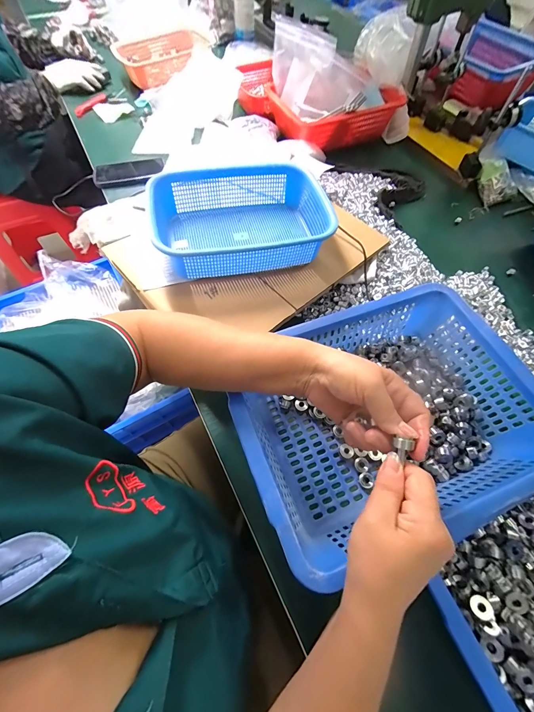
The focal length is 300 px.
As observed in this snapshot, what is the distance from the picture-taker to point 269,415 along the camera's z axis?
45.0cm

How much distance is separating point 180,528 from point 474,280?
64.0 centimetres

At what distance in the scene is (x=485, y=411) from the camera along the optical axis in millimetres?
412

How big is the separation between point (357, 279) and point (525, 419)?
1.048 feet

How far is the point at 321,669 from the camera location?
0.246 metres

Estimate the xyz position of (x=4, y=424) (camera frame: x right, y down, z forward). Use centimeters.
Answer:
(-16.1, 4.2, 18.2)

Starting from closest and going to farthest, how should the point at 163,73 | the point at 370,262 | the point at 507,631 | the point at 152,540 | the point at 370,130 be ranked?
the point at 152,540 < the point at 507,631 < the point at 370,262 < the point at 370,130 < the point at 163,73

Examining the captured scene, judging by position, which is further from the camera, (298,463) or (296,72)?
(296,72)

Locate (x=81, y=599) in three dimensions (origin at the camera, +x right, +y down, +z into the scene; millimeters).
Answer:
(-96, 126, 153)

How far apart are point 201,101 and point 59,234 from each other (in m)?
1.098

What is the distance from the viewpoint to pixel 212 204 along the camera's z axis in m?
0.565

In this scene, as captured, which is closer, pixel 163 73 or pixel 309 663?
pixel 309 663

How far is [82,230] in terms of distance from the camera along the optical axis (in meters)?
0.594

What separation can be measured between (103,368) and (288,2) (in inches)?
58.08

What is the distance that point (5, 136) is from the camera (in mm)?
998

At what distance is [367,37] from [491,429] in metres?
0.947

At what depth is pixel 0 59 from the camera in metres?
1.029

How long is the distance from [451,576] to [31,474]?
40.8 cm

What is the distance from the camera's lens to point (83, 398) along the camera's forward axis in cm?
23.9

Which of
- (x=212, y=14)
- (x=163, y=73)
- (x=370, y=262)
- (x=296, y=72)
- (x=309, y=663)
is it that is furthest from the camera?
(x=212, y=14)

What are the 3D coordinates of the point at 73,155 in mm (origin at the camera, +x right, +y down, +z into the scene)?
(-773, -801, 1182)

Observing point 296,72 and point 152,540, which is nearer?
point 152,540

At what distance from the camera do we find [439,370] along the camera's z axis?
443mm
